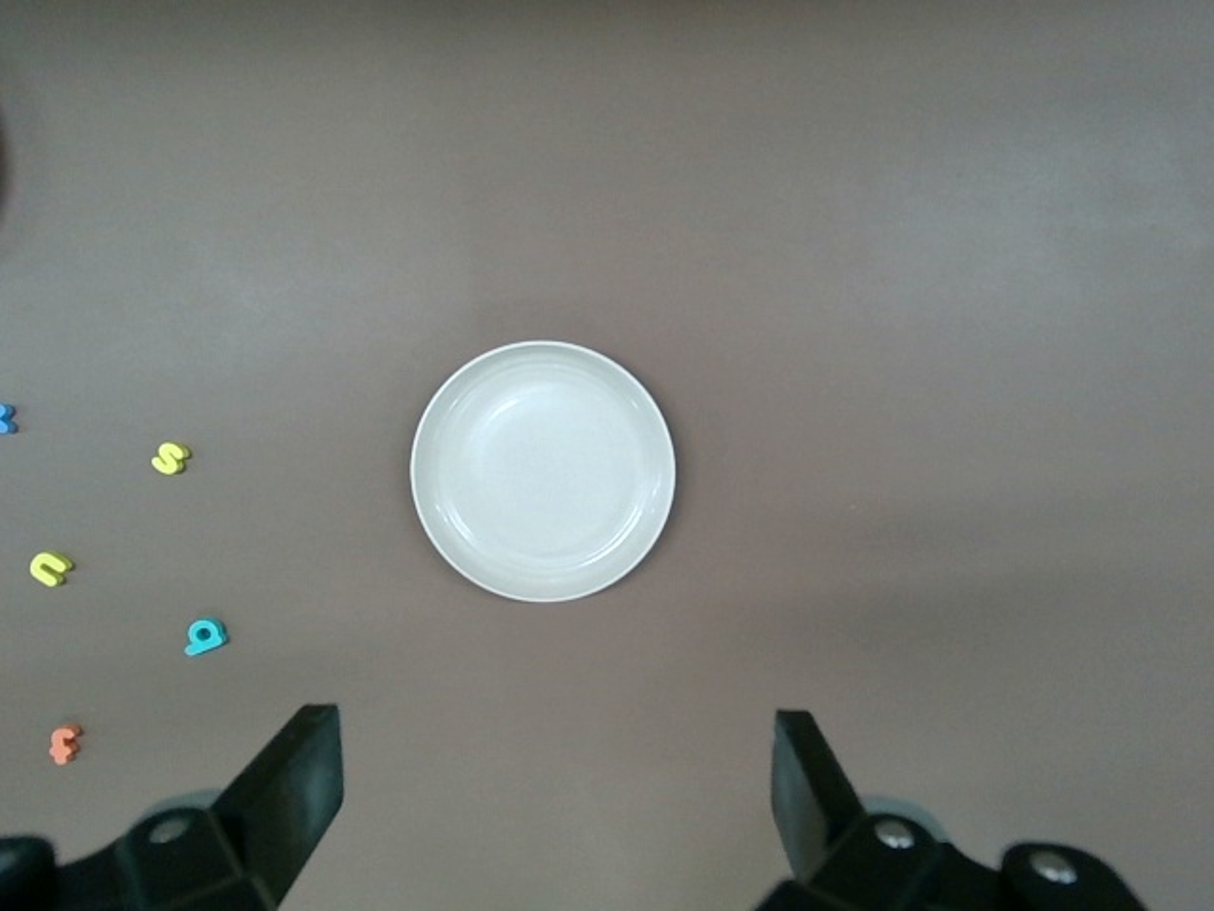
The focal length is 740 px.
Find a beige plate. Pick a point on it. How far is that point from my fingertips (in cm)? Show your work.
Where the fingertips would meet: at (563, 725), depth ≈ 16.4 cm
Beige plate: at (541, 471), depth ≈ 57.1 cm
Ahead = object depth − fingertip depth = 57.1 − 16.4 = 40.7 cm
Right of the fingertips ≈ -4.4 cm
Down from the fingertips ≈ -5.0 cm
Distance = √(ahead² + right² + down²) = √(40.7² + (-4.4)² + (-5.0)²) = 41.2 cm
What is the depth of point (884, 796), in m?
0.605
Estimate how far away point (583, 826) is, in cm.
60.9
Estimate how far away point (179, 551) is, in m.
0.583
